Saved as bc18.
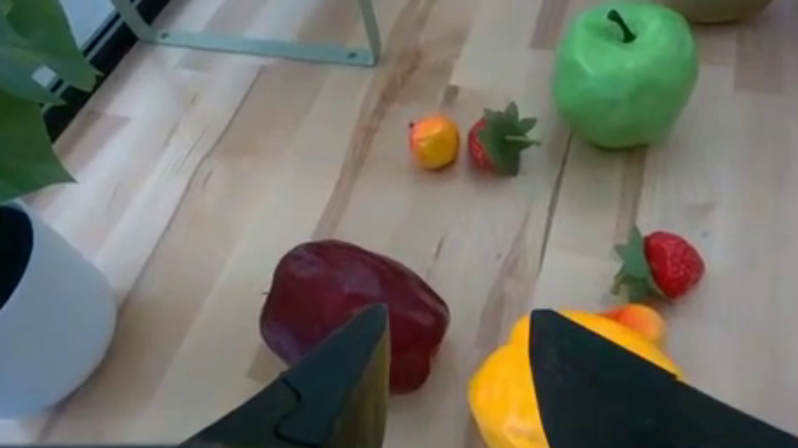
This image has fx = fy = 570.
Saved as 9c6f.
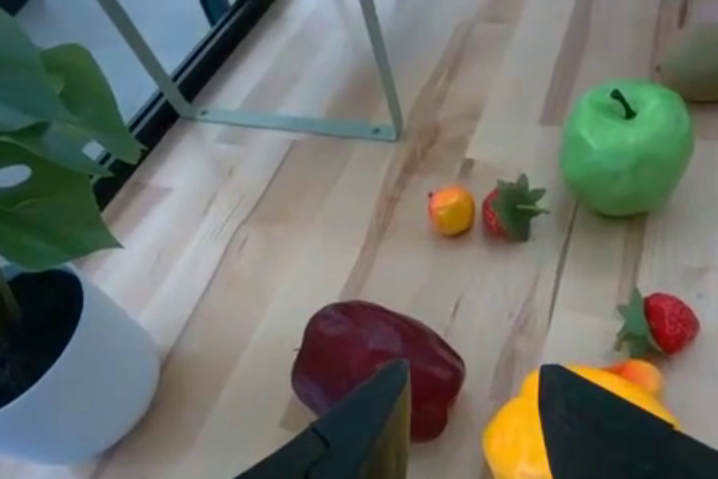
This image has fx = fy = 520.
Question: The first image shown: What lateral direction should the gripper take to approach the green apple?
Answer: Right

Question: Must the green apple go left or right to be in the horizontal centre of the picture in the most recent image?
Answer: Left

